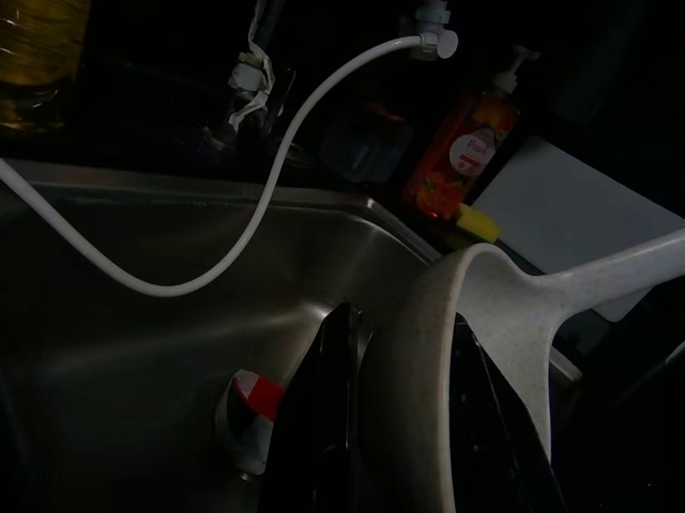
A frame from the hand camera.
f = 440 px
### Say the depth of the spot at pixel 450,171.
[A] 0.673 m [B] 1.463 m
A

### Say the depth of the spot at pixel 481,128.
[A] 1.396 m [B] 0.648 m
B

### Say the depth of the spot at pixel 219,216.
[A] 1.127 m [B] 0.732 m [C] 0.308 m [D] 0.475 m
D

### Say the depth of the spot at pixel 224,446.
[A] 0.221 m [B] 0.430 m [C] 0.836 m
B

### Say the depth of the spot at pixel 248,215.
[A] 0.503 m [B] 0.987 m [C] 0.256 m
A

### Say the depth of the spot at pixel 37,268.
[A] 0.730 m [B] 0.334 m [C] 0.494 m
B

